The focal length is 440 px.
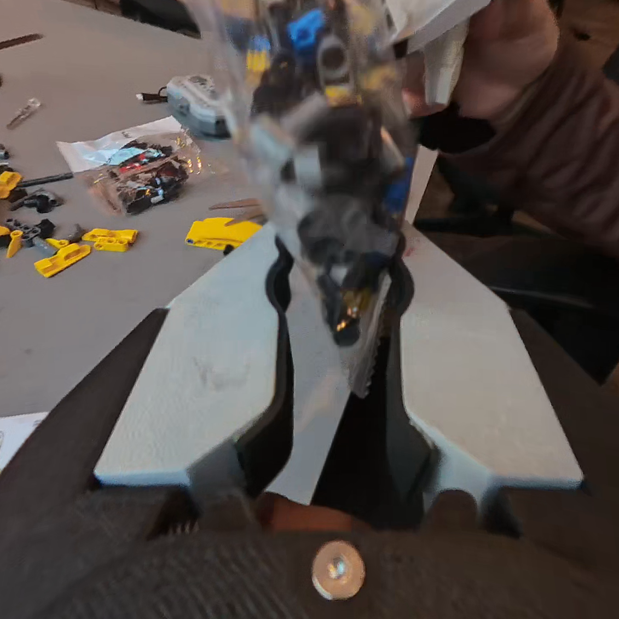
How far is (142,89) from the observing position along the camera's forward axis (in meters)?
0.55

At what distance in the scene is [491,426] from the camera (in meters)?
0.07

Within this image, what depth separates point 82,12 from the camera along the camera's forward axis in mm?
709

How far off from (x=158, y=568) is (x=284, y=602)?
1.5 cm

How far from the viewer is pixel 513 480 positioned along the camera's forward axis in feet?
0.21

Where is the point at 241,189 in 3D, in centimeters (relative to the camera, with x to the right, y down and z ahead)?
(-6.3, -12.3, 42.9)

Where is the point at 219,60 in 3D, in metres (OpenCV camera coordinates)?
(-0.014, -0.042, 0.070)

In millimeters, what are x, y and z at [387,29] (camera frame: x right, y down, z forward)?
(16, -56, 80)

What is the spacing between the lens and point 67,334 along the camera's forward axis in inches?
11.77

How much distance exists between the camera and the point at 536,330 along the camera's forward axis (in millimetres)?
86

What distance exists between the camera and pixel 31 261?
33.7cm

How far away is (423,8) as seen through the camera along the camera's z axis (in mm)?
126

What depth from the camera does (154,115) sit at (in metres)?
0.51
